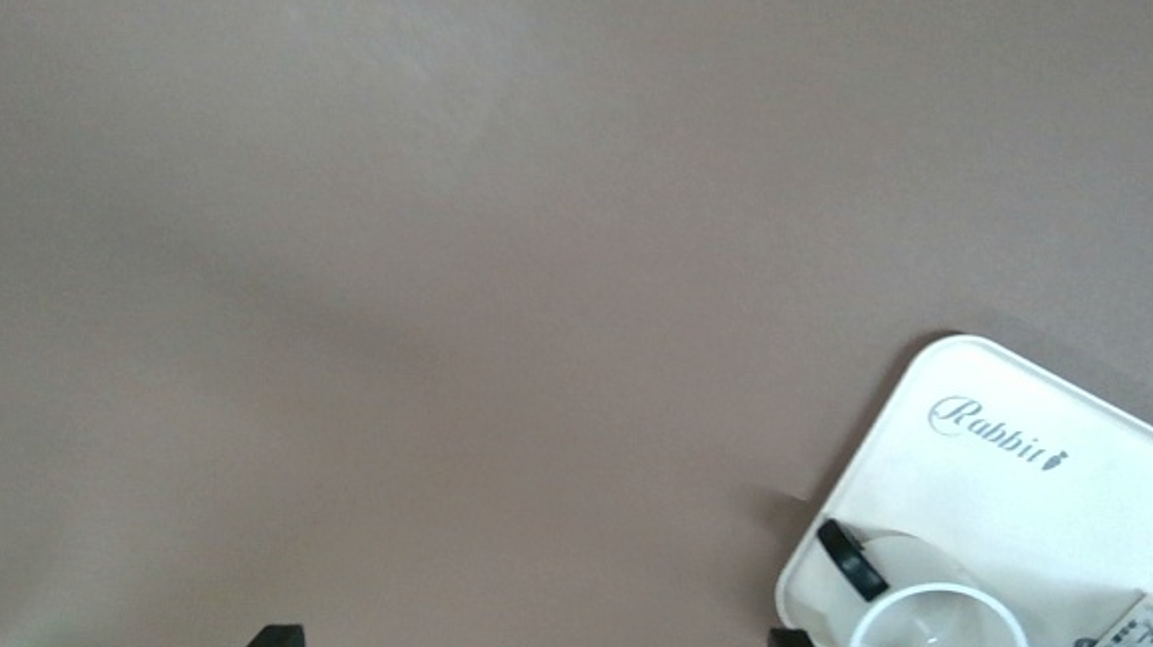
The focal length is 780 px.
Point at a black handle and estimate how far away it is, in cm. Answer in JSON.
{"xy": [845, 549], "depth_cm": 43.8}
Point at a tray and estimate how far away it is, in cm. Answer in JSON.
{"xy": [1073, 506], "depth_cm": 48.2}
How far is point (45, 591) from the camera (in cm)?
56.2
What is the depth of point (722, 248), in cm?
48.0
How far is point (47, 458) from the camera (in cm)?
54.5
